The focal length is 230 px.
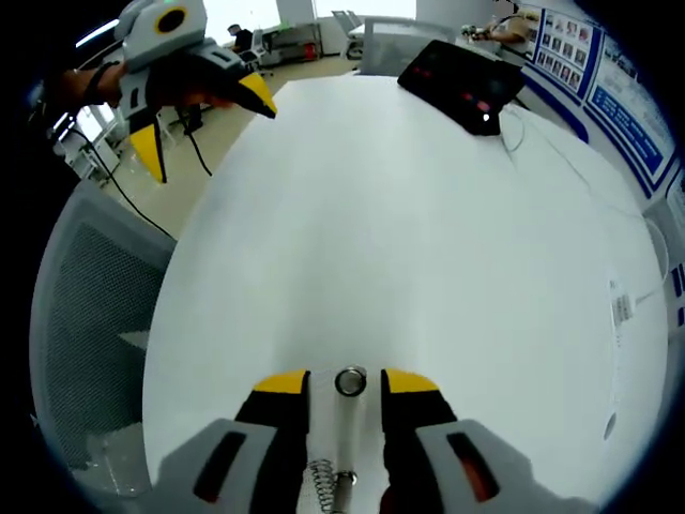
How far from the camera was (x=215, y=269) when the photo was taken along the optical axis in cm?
19.2

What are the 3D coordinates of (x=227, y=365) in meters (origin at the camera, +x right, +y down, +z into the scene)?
(-0.098, 0.083, 0.154)

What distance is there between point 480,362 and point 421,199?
0.524 feet

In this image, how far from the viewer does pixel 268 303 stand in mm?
175

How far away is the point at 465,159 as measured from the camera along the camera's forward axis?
0.774 ft

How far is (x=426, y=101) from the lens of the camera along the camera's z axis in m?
0.307

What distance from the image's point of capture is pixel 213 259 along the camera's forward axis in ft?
0.646

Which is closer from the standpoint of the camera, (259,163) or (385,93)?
(259,163)

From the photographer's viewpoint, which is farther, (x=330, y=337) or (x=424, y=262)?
(x=424, y=262)

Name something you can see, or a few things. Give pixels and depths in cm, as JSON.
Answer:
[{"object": "metal pin", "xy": [350, 382], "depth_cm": 9.6}]

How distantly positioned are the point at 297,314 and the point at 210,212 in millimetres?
166

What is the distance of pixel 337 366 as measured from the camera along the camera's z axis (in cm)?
15.2

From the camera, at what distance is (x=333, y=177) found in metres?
0.229

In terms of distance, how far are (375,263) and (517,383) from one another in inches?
6.55

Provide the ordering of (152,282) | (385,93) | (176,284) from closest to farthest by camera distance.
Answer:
(176,284), (152,282), (385,93)

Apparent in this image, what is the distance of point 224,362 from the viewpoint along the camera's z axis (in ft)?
0.508

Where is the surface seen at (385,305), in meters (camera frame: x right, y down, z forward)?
(0.030, 0.031, 0.168)

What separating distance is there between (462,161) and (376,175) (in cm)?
11.9
